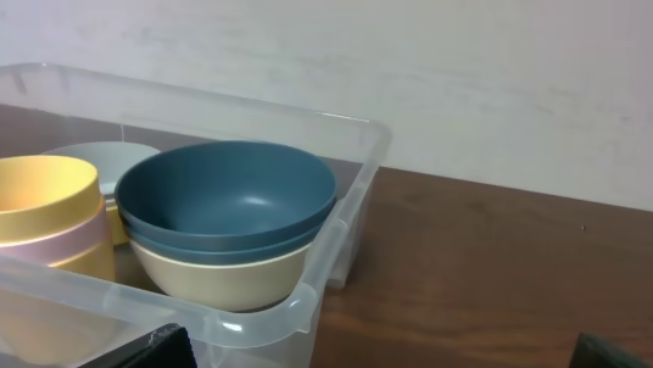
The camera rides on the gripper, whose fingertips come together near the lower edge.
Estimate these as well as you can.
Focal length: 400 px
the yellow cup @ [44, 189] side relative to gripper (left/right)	Left.
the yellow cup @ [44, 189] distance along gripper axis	15 centimetres.
